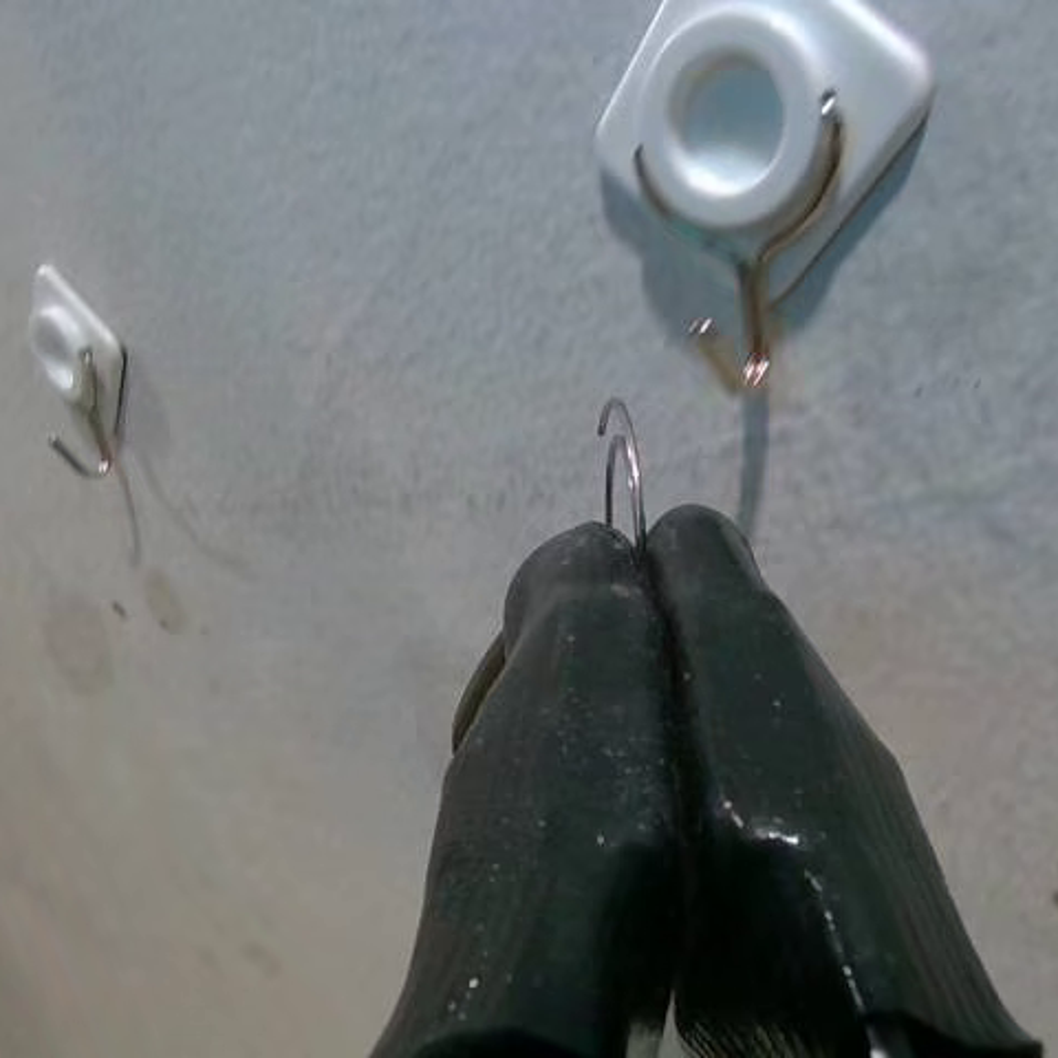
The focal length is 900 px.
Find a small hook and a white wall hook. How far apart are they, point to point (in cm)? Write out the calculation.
Small hook: at (104, 435), depth ≈ 27.9 cm
White wall hook: at (80, 358), depth ≈ 25.9 cm
Offset in the image plane ≈ 2.1 cm
Depth offset = 27.9 - 25.9 = 2.0 cm
Total distance = √(offset in the image plane² + depth offset²) = √(2.1² + 2.0²) = 2.9 cm
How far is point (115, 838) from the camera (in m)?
0.449
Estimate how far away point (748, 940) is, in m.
0.057
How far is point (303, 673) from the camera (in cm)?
27.1
